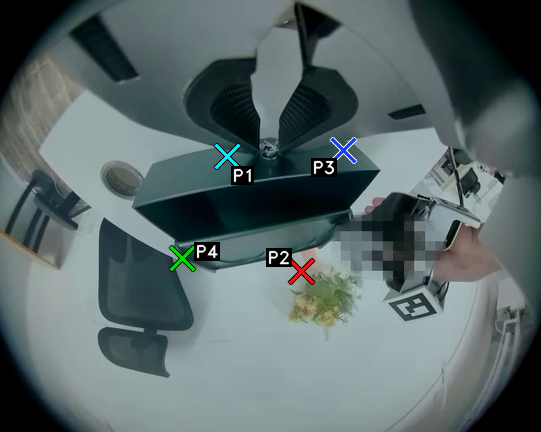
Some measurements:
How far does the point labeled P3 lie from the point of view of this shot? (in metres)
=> The depth is 0.127 meters.
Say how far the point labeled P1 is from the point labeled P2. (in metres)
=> My estimate is 0.531 meters.
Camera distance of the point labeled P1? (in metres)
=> Somewhere near 0.116 meters.
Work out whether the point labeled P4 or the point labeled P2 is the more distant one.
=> The point labeled P2, I'd say.
